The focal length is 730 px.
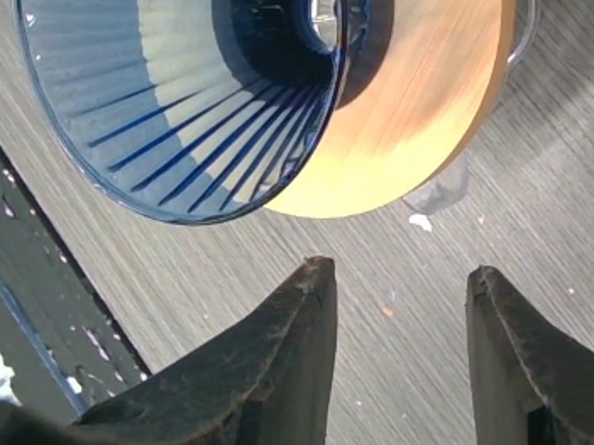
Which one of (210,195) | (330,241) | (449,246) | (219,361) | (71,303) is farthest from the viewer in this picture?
(71,303)

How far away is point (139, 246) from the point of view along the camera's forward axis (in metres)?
0.405

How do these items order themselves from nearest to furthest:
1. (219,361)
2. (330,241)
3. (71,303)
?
(219,361), (330,241), (71,303)

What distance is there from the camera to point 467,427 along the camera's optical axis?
0.318 metres

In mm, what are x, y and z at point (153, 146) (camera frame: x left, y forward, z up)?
(36, 198, 20)

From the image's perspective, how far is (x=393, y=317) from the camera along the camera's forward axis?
0.325 m

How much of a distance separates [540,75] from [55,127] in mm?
169

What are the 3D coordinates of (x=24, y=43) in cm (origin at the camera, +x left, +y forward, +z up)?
(6.6, 19.1, 4.5)

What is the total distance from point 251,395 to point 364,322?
0.840 feet

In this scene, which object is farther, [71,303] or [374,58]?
[71,303]

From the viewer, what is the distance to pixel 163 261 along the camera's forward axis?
39.7cm

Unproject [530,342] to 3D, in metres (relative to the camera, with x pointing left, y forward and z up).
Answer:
(-0.031, 0.095, -0.016)

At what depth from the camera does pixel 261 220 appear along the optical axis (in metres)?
0.355

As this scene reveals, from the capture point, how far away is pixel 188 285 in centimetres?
39.2

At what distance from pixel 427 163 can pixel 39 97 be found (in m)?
0.099

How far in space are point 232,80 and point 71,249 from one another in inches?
9.85

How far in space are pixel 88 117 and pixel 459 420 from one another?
8.22 inches

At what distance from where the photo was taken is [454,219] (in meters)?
0.297

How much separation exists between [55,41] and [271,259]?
18.2 cm

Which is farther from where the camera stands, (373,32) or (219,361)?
(373,32)

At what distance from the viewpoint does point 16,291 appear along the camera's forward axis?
18.60 inches

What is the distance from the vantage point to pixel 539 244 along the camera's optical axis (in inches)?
10.98

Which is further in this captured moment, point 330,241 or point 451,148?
point 330,241
